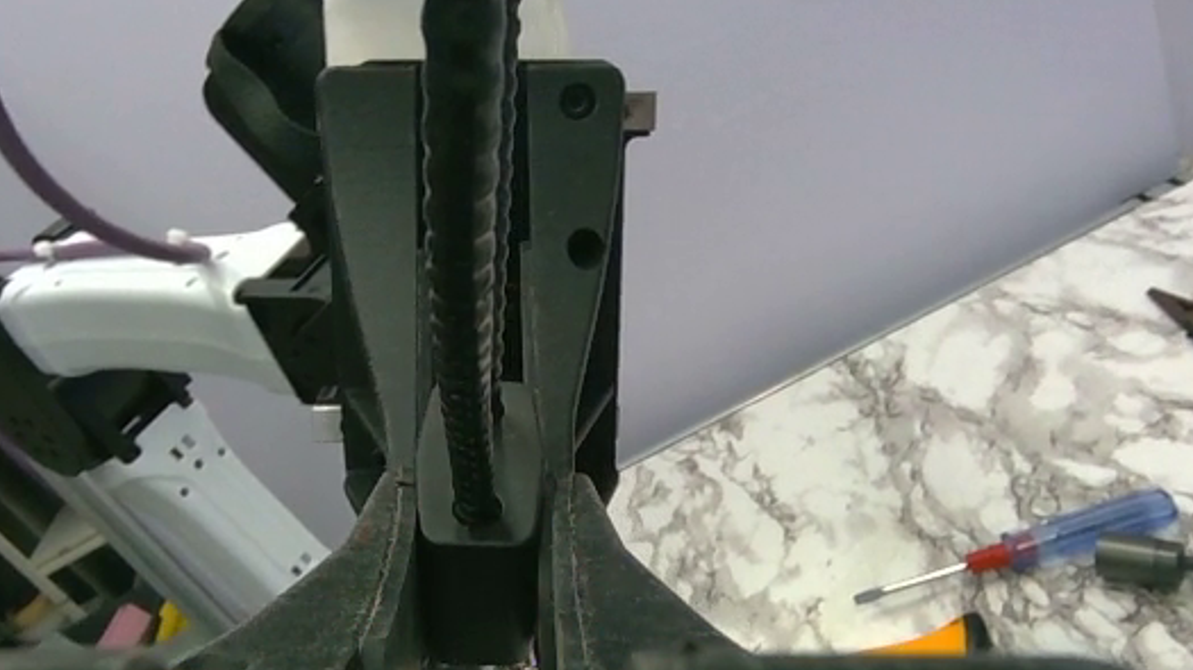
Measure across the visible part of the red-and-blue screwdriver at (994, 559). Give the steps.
Real size ≈ 19.2 cm
Edges: (858, 602), (1172, 504)
Size in pixels = √((1172 - 858)² + (602 - 504)²) = 329 px
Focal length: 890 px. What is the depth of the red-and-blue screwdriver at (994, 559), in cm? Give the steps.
Distance from the camera = focal length · real size / size in pixels = 890 · 19.2 / 329 = 51.9 cm
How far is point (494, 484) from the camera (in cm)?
12.4
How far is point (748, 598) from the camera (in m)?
0.644
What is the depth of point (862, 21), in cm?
73.8
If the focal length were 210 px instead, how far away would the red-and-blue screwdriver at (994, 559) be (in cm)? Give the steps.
Distance from the camera = focal length · real size / size in pixels = 210 · 19.2 / 329 = 12.3 cm
